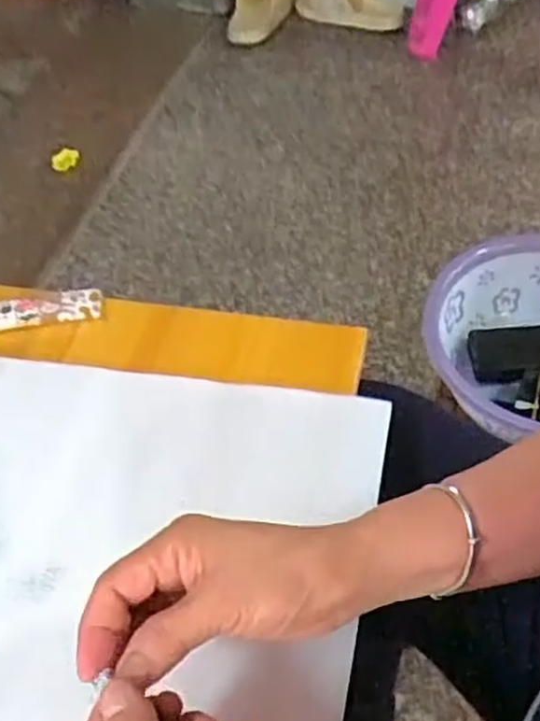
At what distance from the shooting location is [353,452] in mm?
487

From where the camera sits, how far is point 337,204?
4.564ft

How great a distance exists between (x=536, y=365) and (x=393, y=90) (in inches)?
42.53

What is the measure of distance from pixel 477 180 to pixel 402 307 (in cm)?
28.2

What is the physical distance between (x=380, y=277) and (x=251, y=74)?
1.856 ft

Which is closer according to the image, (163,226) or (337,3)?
(163,226)

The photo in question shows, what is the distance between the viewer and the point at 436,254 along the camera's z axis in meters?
1.265

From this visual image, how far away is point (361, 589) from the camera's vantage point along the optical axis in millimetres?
331

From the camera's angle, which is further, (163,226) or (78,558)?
(163,226)

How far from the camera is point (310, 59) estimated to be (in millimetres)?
1682

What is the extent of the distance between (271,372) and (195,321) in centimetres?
6.9

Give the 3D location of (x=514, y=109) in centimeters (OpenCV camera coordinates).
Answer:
(46.1, -45.9, 138.8)

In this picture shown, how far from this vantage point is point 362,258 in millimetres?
1281

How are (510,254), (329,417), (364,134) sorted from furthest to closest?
1. (364,134)
2. (510,254)
3. (329,417)

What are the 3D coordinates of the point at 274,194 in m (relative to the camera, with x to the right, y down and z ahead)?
(0.019, -0.283, 1.368)

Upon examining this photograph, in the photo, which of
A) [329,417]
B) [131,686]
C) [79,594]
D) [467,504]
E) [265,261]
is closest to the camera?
[131,686]

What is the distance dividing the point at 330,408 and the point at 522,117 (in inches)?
43.50

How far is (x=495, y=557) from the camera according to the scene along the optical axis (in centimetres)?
35.3

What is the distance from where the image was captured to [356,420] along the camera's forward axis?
0.498 metres

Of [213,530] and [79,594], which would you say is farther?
[79,594]

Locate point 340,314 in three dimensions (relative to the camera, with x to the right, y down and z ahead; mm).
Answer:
(120, -70, 1198)

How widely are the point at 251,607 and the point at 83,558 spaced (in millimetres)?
162

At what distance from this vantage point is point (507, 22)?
176.3cm
